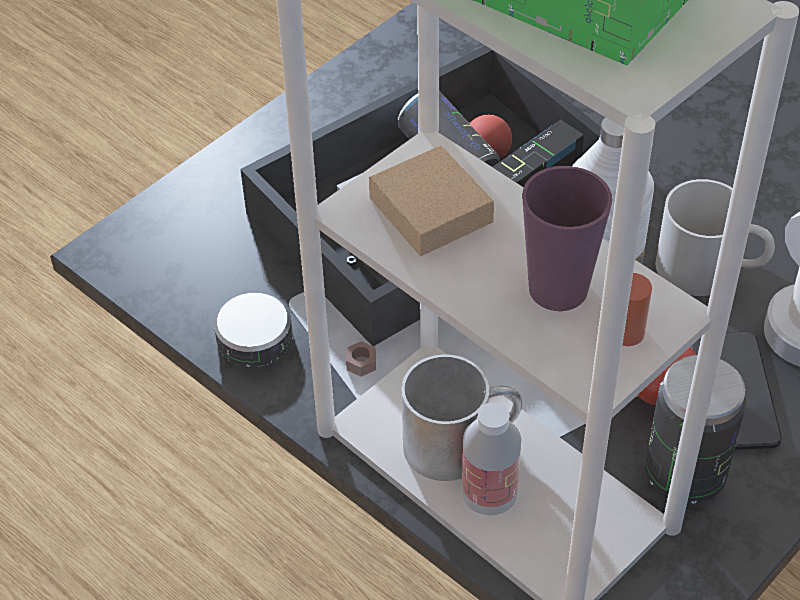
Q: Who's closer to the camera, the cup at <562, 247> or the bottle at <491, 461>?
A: cup
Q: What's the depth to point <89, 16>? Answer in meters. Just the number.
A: 3.31
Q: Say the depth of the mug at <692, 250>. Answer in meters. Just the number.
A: 1.67
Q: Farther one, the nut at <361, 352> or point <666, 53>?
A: nut at <361, 352>
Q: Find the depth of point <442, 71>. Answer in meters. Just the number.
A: 1.87
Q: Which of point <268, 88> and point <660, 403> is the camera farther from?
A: point <268, 88>
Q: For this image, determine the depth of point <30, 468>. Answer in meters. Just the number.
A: 2.52
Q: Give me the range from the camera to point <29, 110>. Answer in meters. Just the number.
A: 3.11
